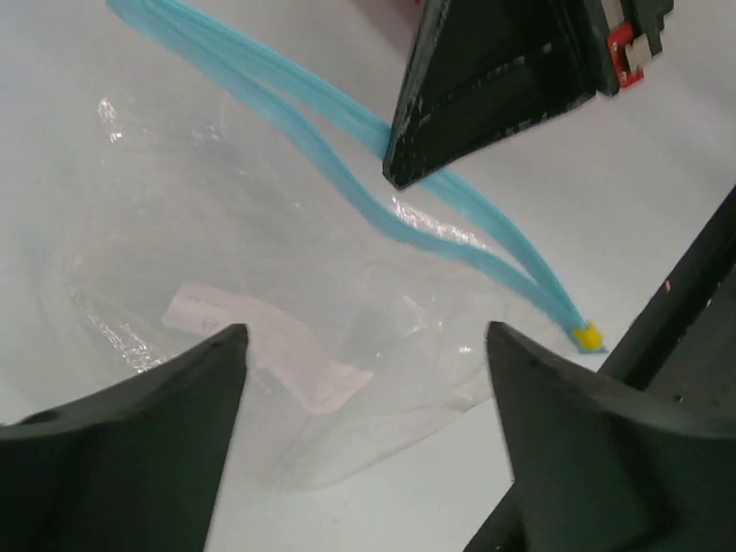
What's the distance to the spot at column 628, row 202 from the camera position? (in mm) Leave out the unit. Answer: 405
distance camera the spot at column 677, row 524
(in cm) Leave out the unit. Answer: 6.2
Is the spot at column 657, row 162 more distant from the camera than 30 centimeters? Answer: Yes
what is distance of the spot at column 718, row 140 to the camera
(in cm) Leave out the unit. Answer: 42.4
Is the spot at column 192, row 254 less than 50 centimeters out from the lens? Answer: Yes
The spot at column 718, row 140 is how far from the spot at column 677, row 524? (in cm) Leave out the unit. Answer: 49.1
